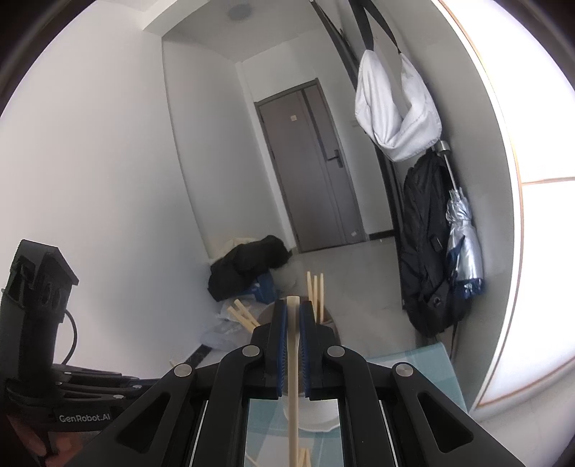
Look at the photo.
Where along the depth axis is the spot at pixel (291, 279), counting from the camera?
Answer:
183.7 centimetres
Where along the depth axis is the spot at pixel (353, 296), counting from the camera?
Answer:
140.2 centimetres
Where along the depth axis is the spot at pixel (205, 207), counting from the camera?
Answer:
144.5 centimetres
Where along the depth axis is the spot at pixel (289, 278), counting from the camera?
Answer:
183.1 centimetres
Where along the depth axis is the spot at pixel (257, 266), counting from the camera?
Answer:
126.1 centimetres
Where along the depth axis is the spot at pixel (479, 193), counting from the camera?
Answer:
29.5 centimetres
